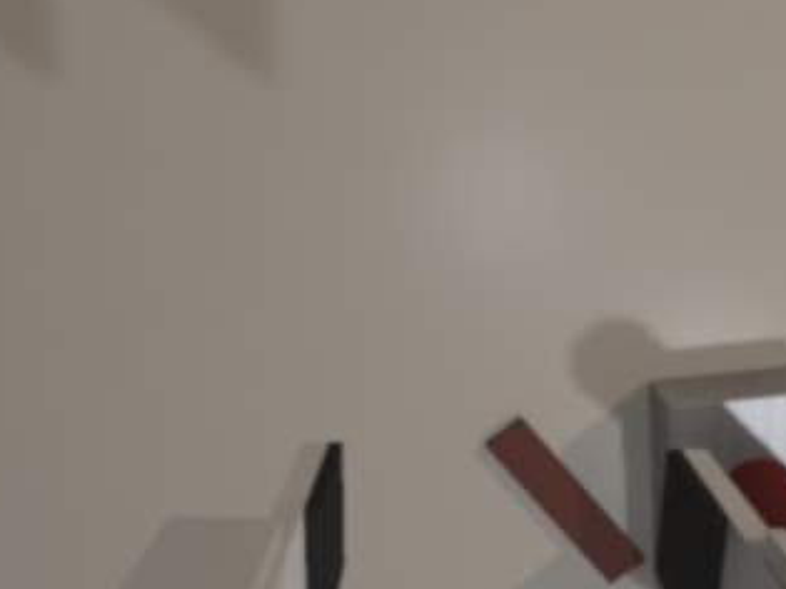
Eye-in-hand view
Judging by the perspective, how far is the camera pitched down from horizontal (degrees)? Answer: 73°.
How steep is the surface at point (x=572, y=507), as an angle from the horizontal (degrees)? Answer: 0°.
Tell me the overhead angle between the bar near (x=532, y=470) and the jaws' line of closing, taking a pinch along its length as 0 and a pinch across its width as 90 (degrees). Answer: 49°.
